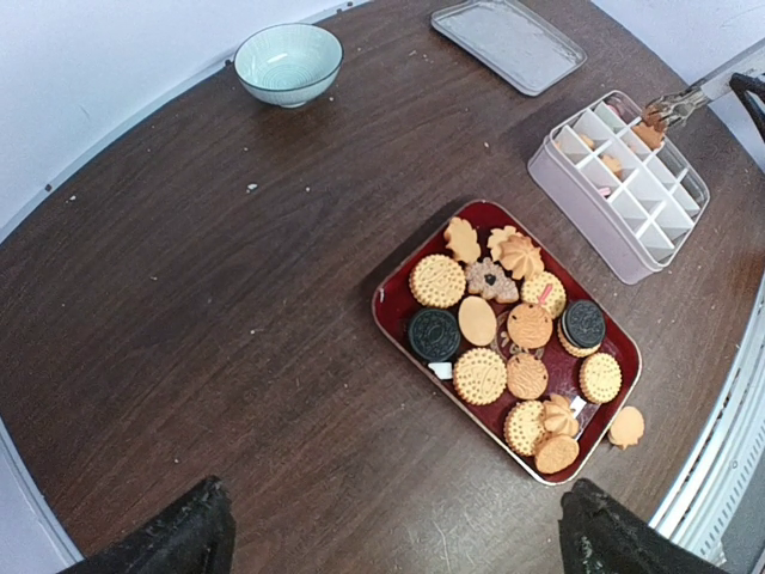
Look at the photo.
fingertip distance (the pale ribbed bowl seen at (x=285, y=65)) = 0.440 meters.
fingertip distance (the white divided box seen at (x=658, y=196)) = 0.431 meters.
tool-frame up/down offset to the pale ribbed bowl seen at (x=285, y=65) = Up 0.164 meters.
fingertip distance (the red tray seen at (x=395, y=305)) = 0.254 meters.
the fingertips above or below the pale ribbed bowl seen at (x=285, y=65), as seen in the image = Below.
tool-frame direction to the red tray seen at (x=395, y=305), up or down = Down.
